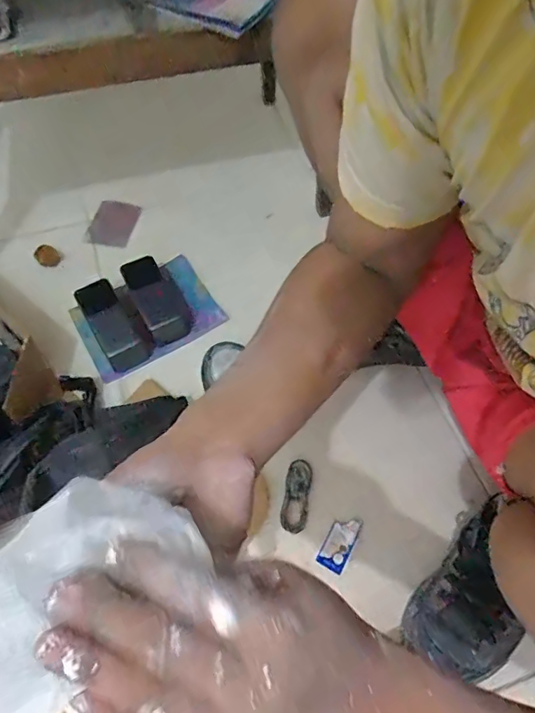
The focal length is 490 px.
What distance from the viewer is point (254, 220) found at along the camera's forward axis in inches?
34.68

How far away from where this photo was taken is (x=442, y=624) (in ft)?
1.667

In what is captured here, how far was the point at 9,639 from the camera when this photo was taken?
203 mm

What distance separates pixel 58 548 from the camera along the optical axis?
0.222m

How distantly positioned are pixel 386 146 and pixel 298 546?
0.458 meters

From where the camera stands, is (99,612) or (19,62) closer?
(99,612)

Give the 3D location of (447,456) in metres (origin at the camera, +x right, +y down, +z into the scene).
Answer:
(0.242, 0.134, 0.654)

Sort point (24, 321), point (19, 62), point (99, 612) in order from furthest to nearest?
point (24, 321)
point (19, 62)
point (99, 612)

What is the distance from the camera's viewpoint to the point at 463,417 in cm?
52.2

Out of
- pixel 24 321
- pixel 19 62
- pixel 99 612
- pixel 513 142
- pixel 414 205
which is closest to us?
pixel 99 612

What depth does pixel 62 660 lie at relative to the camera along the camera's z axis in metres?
0.196

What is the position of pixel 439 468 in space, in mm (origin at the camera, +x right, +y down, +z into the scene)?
(229, 150, 647)

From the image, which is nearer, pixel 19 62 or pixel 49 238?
pixel 19 62

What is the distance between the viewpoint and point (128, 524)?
23.7 centimetres

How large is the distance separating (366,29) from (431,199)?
4.27 inches

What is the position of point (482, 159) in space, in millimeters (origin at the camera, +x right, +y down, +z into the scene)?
(110, -101, 248)

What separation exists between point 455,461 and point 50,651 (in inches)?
22.25

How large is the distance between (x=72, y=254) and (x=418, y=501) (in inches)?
26.35

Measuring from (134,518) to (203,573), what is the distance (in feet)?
0.150

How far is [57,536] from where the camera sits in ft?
0.736

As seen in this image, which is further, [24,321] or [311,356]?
[24,321]

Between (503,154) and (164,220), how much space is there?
0.715 meters

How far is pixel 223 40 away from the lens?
57.7cm
